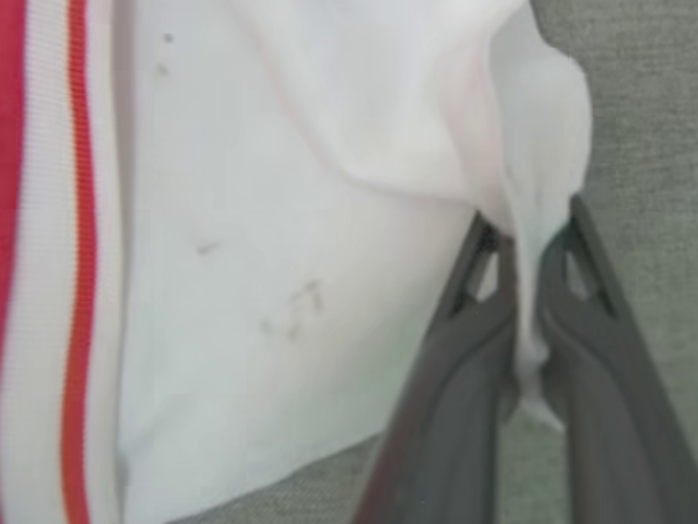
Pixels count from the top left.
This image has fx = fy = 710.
<question>depth from camera for the point at [635, 72]</question>
<answer>Looks like 4.9 inches.</answer>
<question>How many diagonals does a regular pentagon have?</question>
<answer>A regular pentagon has five diagonals.</answer>
<question>Calculate the distance from the point located at [292, 130] to the point at [144, 260].</question>
<answer>Estimated: 1.4 inches.</answer>
<question>What distance is the point located at [292, 130] from the camera at?</question>
<answer>I'd say 5.1 inches.</answer>
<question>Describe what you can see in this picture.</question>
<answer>A dark two-fingered gripper is pinching a fold of white, lightly marked fabric that has a red and white striped band along its left side, over a grey-green woven surface.</answer>
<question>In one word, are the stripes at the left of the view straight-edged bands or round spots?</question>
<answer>Bands</answer>
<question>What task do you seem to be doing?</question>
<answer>Handling or folding a piece of cloth</answer>
